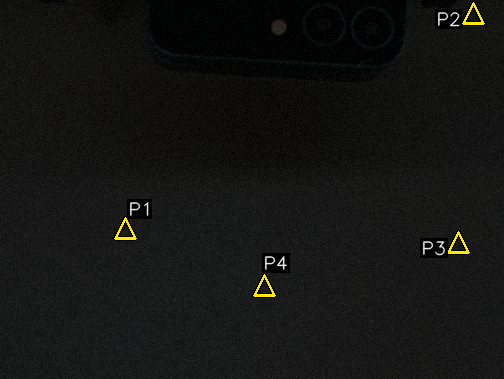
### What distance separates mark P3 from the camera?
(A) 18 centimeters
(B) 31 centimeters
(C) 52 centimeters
(A) 18 centimeters

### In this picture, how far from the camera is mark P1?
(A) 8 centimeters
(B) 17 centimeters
(B) 17 centimeters

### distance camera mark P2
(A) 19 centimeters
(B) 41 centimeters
(A) 19 centimeters

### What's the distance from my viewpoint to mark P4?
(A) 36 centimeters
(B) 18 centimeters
(B) 18 centimeters

